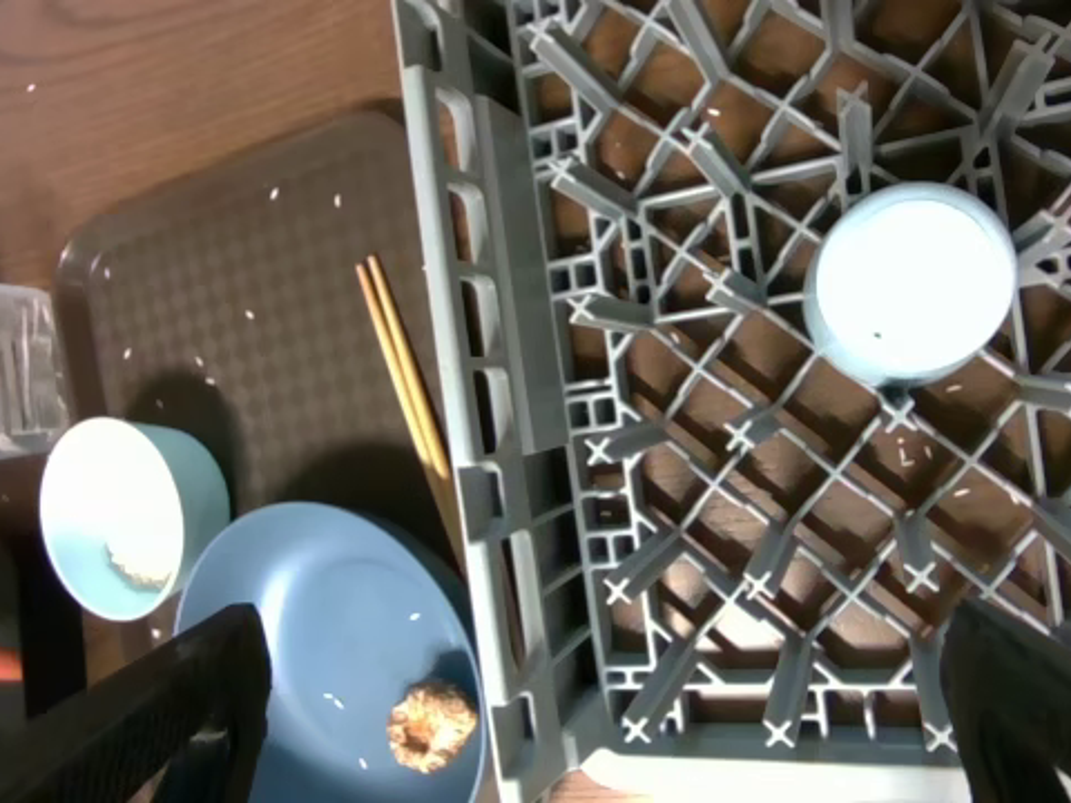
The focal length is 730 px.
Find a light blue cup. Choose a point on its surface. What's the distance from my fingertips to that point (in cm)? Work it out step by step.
Where the fingertips would meet: pixel (609, 663), depth ≈ 9.5 cm
Light blue cup: pixel (134, 487), depth ≈ 45.7 cm
Forward = object depth - fingertip depth = 45.7 - 9.5 = 36.2 cm
Right of the fingertips ≈ -30.2 cm
Down from the fingertips ≈ 2.2 cm
Distance = sqrt(forward^2 + right^2 + down^2) = sqrt(36.2^2 + (-30.2)^2 + 2.2^2) = 47.2 cm
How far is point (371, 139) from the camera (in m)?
0.402
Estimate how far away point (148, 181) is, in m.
0.465
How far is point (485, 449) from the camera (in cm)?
30.4
